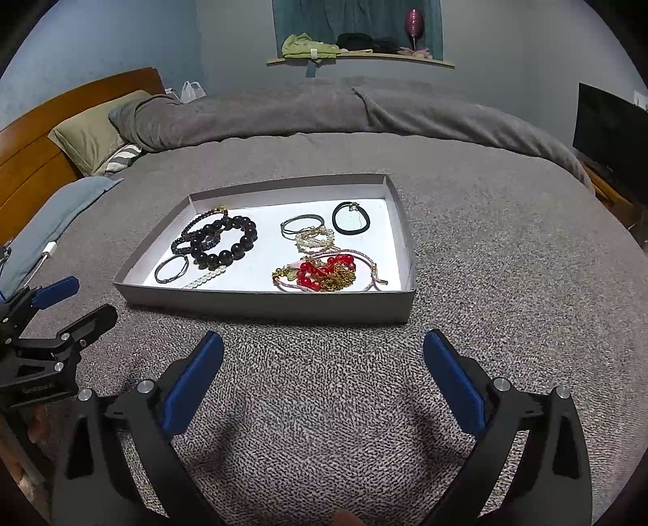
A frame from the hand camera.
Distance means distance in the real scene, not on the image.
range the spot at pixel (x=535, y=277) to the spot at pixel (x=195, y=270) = 36.1 centimetres
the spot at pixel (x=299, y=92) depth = 86.5 centimetres
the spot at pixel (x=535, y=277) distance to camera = 18.3 centimetres
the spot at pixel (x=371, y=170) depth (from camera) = 39.3 centimetres
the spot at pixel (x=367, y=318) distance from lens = 17.4 centimetres
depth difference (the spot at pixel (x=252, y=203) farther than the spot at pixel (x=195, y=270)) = 8.2 centimetres
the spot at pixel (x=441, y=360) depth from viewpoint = 9.1 centimetres
